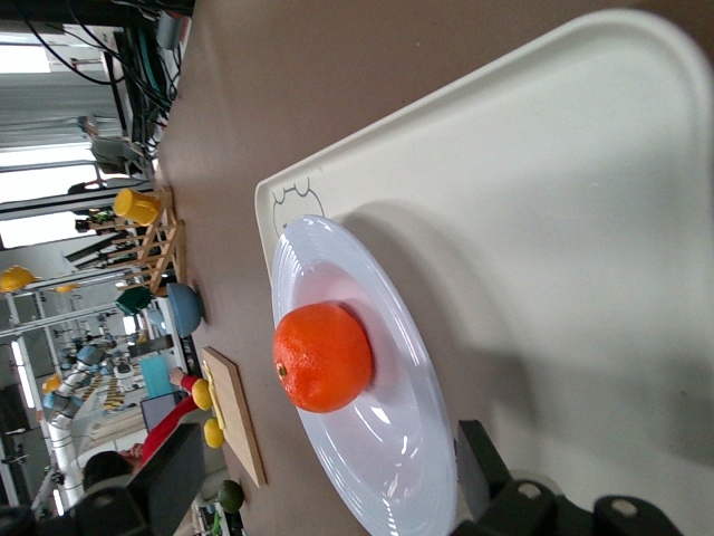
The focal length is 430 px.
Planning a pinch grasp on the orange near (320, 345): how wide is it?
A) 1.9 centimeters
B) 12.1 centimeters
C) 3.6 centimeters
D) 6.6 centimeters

D)

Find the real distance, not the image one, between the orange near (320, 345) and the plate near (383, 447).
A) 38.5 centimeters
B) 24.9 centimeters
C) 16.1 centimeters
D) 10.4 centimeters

D)

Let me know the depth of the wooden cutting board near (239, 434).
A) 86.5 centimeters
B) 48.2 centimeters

A)

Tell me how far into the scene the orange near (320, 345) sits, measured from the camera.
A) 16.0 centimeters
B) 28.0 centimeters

B)

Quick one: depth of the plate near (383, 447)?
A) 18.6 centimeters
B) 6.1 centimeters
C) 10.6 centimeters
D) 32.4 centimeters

D)

